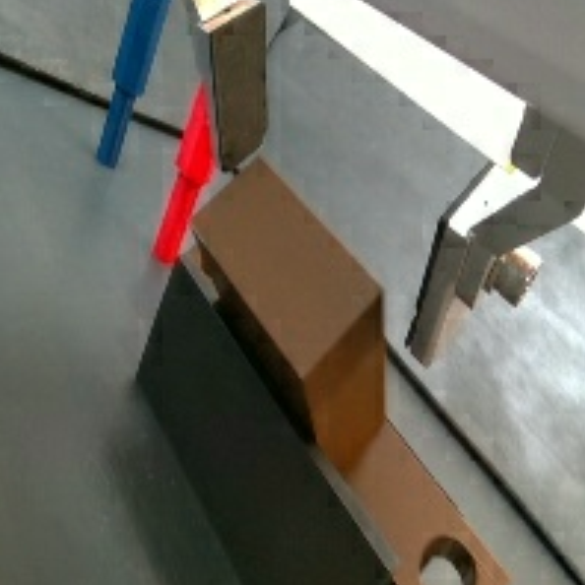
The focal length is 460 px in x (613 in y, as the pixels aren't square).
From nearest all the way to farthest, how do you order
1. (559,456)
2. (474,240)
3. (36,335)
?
(474,240) → (36,335) → (559,456)

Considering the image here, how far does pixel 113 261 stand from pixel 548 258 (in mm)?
354

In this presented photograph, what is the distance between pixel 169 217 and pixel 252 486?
162 mm

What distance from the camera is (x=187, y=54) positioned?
50.2cm

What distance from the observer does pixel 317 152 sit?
0.503 metres

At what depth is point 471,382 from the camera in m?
0.358

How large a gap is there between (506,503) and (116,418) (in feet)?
0.886

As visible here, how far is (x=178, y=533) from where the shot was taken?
159 millimetres

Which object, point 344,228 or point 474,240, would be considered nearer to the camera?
point 474,240

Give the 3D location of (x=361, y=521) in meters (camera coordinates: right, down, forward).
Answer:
(0.020, 0.050, 0.133)

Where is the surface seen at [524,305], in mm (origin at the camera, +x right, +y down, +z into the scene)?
(194, 8, 384)

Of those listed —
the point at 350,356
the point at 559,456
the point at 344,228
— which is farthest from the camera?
the point at 344,228

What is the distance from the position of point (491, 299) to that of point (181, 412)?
29.9 centimetres

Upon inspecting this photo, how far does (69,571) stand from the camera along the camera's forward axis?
0.131 meters

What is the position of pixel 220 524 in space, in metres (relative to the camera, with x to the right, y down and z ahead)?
(-0.027, 0.064, 0.167)

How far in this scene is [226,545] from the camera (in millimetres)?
165

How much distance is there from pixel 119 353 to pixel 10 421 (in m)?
0.058

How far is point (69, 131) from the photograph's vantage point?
35.0 centimetres

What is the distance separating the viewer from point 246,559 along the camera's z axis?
158 millimetres

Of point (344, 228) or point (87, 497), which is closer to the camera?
point (87, 497)

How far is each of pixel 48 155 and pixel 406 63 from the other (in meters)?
0.548

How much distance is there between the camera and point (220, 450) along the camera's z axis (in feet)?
0.552

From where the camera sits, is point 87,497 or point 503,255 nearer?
point 503,255
